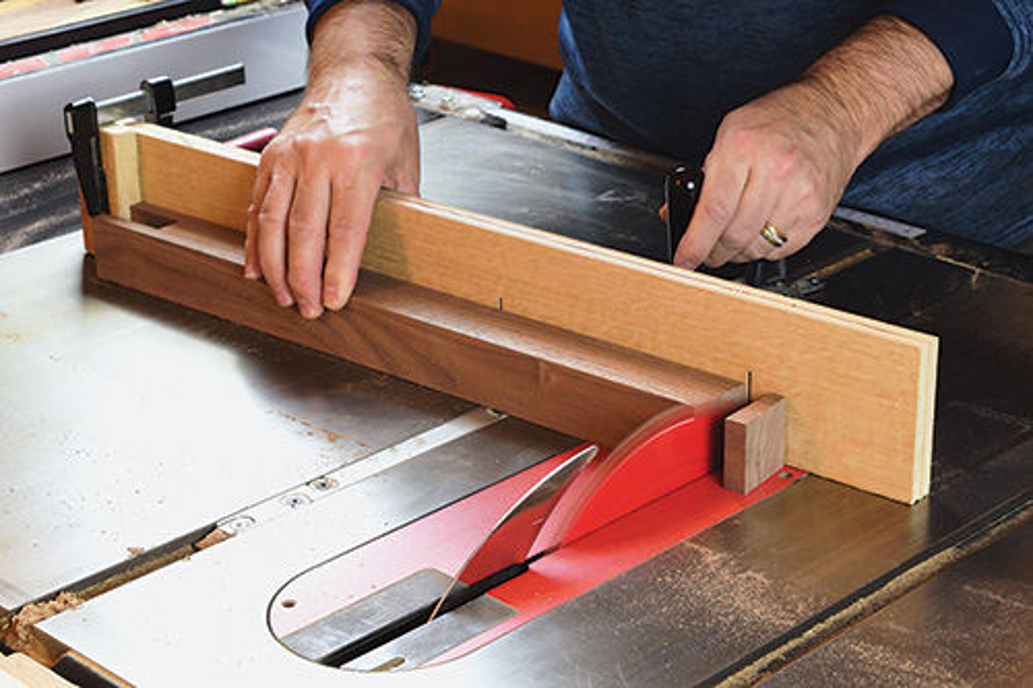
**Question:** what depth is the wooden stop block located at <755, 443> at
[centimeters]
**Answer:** 129.5 cm

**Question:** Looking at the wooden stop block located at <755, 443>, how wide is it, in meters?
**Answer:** 0.036 m

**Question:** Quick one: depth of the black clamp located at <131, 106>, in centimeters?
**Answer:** 166.0 cm

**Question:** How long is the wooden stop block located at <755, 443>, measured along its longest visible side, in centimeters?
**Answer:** 6.0 cm

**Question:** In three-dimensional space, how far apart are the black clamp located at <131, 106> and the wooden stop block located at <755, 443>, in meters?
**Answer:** 0.612 m

